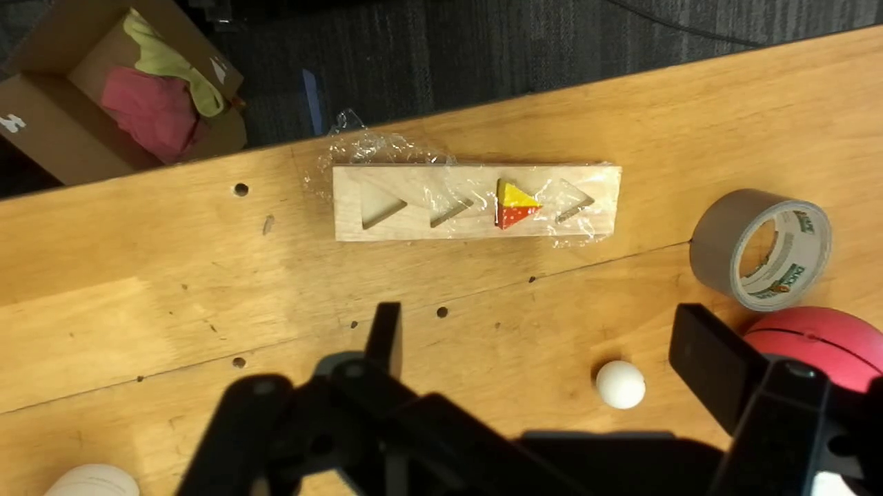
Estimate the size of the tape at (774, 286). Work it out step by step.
Physical size ~ 10.2 cm
Edge pixels: (703, 215), (819, 276)
Size in pixels = sqrt((819 - 703)**2 + (276 - 215)**2) = 131 px
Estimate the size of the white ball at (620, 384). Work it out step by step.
Physical size ~ 4.1 cm
Edge pixels: (609, 362), (632, 407)
Size in pixels = sqrt((632 - 609)**2 + (407 - 362)**2) = 51 px
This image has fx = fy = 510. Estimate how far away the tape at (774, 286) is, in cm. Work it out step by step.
Depth = focal length * physical size / size in pixels = 510 * 10.2 / 131 = 39.7 cm
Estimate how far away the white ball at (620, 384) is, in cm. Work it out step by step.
Depth = focal length * physical size / size in pixels = 510 * 4.1 / 51 = 41.0 cm
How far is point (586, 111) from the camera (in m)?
0.383
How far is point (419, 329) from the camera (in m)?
0.404
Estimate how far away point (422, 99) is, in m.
1.180
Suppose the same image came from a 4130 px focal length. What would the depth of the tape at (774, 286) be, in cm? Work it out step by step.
Depth = focal length * physical size / size in pixels = 4130 * 10.2 / 131 = 321.6 cm
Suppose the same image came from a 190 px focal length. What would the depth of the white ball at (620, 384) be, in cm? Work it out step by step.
Depth = focal length * physical size / size in pixels = 190 * 4.1 / 51 = 15.3 cm
